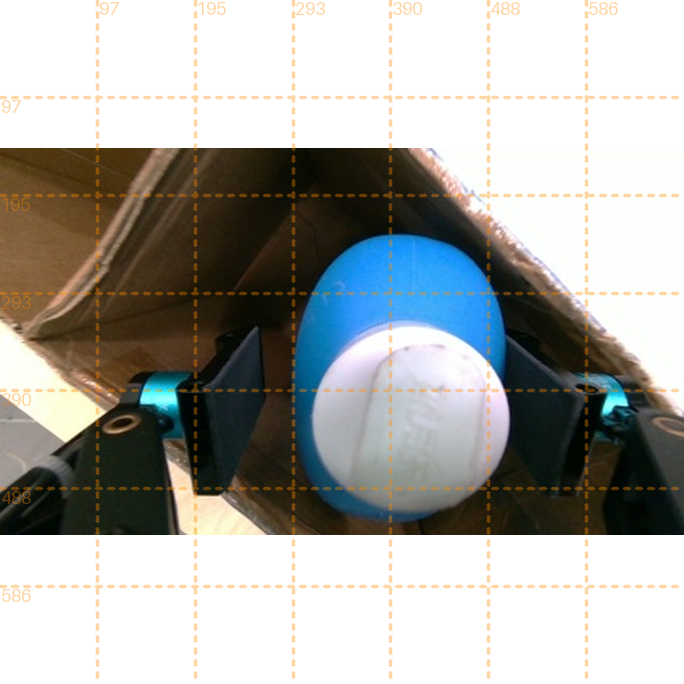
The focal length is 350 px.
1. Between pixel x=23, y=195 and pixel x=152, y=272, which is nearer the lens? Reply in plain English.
Pixel x=152, y=272 is closer.
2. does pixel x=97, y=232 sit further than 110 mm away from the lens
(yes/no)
Yes
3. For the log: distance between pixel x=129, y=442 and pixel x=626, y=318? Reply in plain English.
It comes to 295 mm.
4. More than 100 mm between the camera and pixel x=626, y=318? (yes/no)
Yes
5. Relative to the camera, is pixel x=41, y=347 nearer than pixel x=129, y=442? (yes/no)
No
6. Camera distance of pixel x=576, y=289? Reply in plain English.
About 237 mm from the camera.
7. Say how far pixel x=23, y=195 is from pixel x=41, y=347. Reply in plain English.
Approximately 94 mm.
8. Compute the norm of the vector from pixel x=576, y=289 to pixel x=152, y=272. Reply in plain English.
It's about 254 mm.
